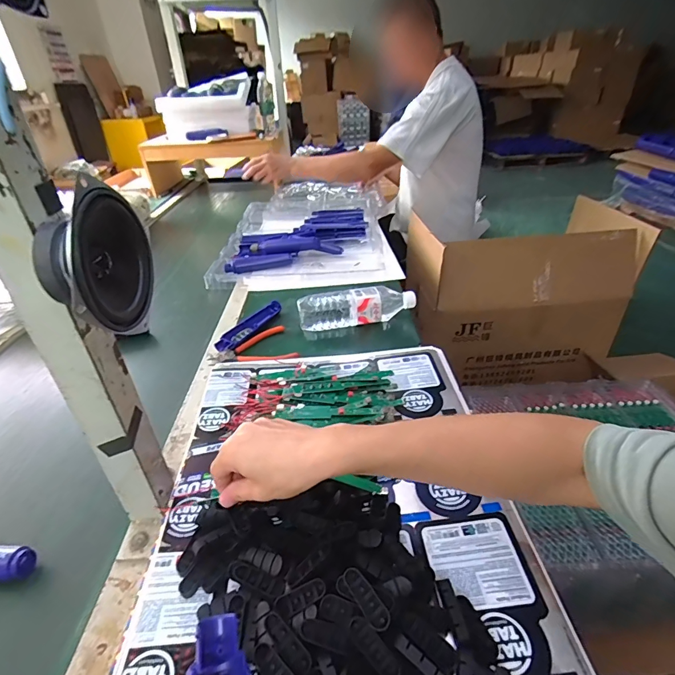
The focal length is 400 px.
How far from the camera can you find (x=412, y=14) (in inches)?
51.34

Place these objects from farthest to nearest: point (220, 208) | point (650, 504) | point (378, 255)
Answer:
point (220, 208), point (378, 255), point (650, 504)

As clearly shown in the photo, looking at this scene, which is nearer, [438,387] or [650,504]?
[650,504]

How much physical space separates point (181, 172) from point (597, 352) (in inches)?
80.73

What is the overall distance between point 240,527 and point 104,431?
0.156m

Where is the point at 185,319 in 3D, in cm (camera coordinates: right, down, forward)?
(-32.0, -3.8, 83.7)

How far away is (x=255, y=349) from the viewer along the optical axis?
2.384ft

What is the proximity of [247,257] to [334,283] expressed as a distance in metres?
0.272

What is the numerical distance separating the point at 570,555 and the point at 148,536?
629 millimetres

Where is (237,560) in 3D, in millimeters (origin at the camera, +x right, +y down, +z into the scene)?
(-95, 211, 377)

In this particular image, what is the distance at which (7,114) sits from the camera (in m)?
0.248

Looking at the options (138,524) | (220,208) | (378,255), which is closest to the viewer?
(138,524)

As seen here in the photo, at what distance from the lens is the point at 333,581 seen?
0.339 meters

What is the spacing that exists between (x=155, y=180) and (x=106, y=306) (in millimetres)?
2119

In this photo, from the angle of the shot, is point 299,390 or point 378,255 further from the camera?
point 378,255

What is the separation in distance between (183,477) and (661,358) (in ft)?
5.063

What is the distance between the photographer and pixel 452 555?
1.261ft

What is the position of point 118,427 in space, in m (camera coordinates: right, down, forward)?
(-0.200, 0.083, 0.363)

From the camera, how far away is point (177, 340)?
0.771 metres

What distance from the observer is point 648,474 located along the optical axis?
0.268 meters

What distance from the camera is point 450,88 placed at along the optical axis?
1.241 meters

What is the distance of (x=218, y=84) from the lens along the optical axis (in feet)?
5.638

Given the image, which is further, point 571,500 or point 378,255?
point 378,255
